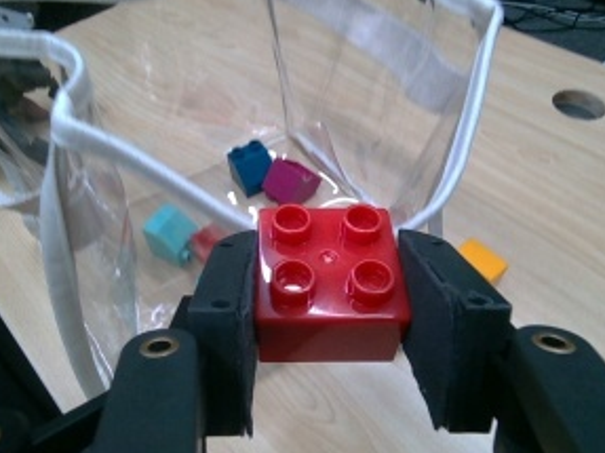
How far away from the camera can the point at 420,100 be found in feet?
0.786

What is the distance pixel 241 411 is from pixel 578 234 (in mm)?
364

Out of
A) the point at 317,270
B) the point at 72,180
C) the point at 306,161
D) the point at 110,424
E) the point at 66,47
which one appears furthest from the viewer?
the point at 306,161

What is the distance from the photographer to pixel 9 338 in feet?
1.308

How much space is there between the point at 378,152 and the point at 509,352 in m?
0.364

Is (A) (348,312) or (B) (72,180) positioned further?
(B) (72,180)

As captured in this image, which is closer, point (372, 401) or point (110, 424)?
point (110, 424)

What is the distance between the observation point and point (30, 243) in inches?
14.52

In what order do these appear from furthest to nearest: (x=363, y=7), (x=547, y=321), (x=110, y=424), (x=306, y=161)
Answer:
1. (x=306, y=161)
2. (x=547, y=321)
3. (x=363, y=7)
4. (x=110, y=424)

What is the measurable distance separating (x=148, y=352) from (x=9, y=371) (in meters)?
0.399

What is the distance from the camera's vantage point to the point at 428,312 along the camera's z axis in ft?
0.272

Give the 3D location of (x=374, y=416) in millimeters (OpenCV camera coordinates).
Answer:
(43, 116, 278)

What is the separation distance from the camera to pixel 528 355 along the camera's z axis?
6.5 centimetres

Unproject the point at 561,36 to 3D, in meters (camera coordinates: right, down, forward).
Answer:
(0.969, -0.710, 1.746)

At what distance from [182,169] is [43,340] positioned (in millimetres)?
183

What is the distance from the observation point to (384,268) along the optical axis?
0.093 meters

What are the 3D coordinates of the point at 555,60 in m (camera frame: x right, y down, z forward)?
(0.276, -0.182, 0.510)

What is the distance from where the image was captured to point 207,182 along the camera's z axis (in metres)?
0.407

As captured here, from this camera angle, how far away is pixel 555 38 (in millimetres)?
1733

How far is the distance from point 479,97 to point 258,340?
11.8 centimetres

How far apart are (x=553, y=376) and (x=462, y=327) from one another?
0.55 inches

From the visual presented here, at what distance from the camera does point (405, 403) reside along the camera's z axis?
0.283 meters

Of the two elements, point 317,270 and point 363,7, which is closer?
point 317,270
